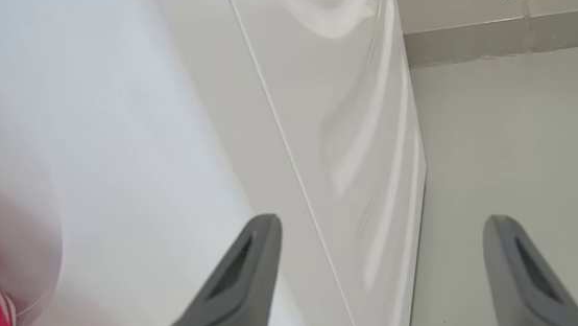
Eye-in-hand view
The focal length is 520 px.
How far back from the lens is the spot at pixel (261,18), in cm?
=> 25 centimetres.
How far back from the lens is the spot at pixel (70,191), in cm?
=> 25 centimetres.
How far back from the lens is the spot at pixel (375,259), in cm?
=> 42 centimetres.
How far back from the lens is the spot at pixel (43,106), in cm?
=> 22 centimetres.
